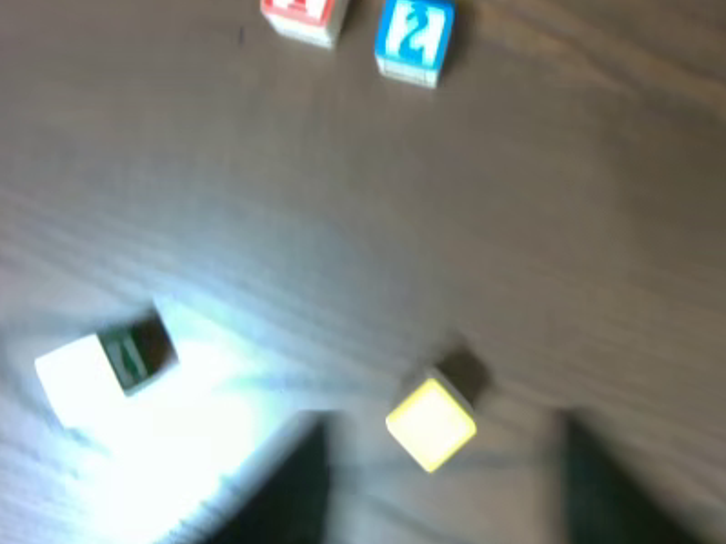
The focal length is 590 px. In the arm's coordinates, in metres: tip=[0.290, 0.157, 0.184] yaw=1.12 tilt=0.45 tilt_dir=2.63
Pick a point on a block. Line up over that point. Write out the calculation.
Block: at (417, 19)
Spot straight below the gripper: (429, 318)
Gap right in the picture ≈ -0.006 m
Gap up in the picture ≈ 0.135 m
Picture right, in the arm's axes = (cos(yaw), sin(yaw)) = (cos(1.12), sin(1.12)) = (0.436, 0.900)
Picture up, in the arm's axes = (-sin(yaw), cos(yaw)) = (-0.900, 0.436)
Move = gap right × picture right + gap up × picture up = -0.006 × (0.436, 0.900) + 0.135 × (-0.900, 0.436) = (-0.124, 0.053) m
New position = tip + move = (0.290, 0.157) + (-0.124, 0.053) = (0.166, 0.210) m
Distance to move = √((-0.124)² + 0.053²) = 0.135 m
Already lined up (within 0.02 m)? 0.135 ≥ 0.02, so no
